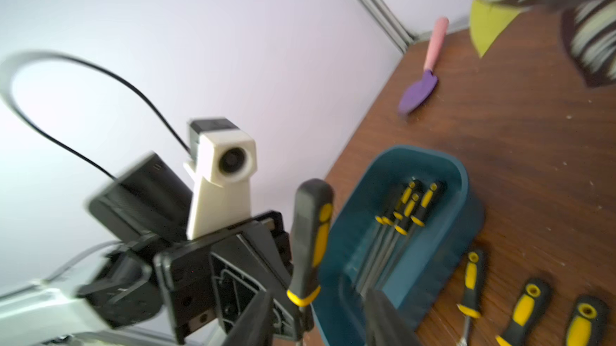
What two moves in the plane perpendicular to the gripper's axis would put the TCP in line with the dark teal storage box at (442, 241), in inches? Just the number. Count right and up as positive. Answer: (+4.8, -2.7)
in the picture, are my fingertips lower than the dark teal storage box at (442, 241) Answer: yes
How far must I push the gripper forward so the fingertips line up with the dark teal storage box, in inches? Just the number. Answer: 4.4
